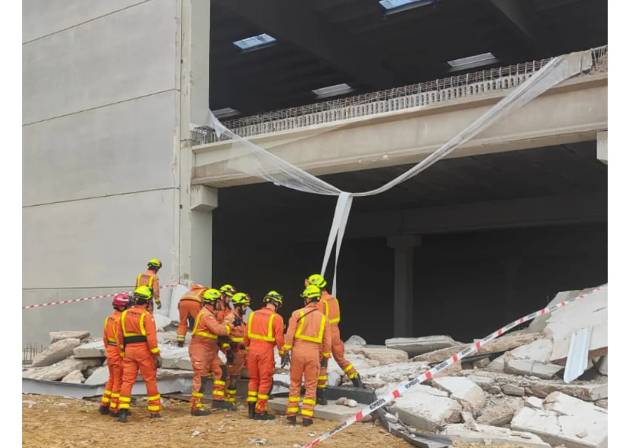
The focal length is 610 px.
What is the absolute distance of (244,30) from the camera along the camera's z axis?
1923cm

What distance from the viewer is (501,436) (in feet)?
22.1

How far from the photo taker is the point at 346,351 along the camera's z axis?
12.0m

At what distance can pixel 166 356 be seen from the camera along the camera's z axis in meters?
9.95

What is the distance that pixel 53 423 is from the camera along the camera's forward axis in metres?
8.08

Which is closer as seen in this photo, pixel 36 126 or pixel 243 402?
pixel 243 402

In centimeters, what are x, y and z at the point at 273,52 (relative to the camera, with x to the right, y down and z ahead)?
(-157, -578, 2041)

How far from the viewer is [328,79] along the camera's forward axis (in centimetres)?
2233

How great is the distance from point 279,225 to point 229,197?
4.77 metres

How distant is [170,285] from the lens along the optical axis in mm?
13617

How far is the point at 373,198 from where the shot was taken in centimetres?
1827

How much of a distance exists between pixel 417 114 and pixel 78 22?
1003cm

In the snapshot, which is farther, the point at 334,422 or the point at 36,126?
the point at 36,126

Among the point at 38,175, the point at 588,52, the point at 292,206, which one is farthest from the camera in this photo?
the point at 292,206

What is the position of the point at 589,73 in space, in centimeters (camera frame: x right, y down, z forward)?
(426, -237, 957)

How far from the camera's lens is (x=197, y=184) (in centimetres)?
1415

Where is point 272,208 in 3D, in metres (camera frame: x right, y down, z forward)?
(-1.57, -0.50, 19.89)

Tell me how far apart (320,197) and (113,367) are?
10320mm

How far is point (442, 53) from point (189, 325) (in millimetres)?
13066

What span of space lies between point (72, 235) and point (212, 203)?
3985mm

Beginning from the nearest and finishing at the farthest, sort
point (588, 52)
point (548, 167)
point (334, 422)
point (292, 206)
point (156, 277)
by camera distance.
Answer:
point (334, 422) < point (588, 52) < point (156, 277) < point (548, 167) < point (292, 206)

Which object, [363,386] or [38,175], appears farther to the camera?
[38,175]

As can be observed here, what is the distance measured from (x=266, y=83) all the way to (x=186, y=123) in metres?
9.75
